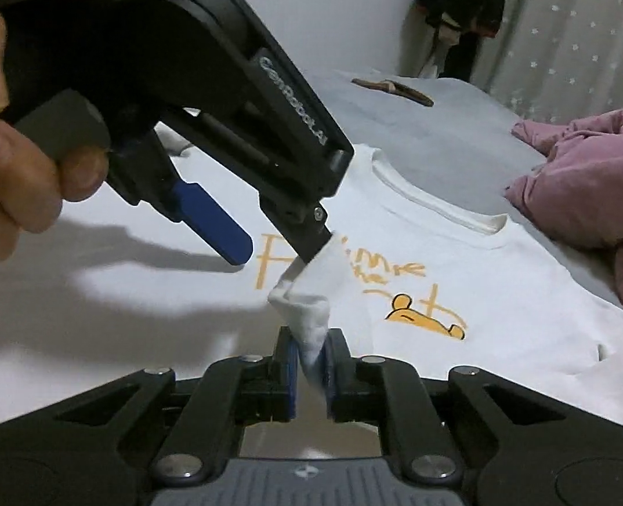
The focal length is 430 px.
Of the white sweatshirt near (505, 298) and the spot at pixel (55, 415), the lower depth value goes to the spot at pixel (55, 415).
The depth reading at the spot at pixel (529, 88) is 2.078 m.
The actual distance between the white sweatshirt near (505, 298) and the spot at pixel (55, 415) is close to 0.284 m.
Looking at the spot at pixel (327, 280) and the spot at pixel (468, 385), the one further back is the spot at pixel (327, 280).
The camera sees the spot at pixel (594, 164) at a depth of 0.410 m.
